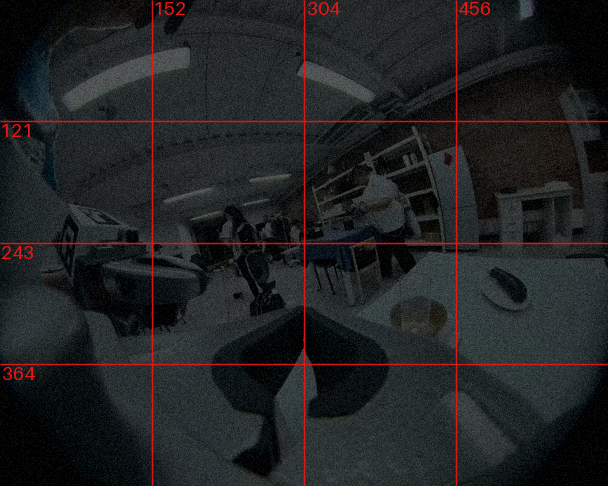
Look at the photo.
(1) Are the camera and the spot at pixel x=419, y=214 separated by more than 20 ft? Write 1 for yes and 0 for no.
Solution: 0
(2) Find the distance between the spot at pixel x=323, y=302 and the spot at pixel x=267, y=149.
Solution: around 10.6 ft
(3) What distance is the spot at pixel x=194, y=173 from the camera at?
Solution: around 8.7 ft
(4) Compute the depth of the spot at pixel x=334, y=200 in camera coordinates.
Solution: around 12.6 ft
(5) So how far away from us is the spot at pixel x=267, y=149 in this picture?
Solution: around 9.5 ft
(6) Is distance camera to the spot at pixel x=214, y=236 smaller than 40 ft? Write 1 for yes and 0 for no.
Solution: 1
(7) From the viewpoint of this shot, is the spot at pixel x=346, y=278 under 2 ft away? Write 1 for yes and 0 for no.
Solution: 0
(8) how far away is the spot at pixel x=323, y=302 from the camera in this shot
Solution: around 5.7 ft
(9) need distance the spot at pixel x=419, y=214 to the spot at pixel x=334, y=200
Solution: around 7.1 ft
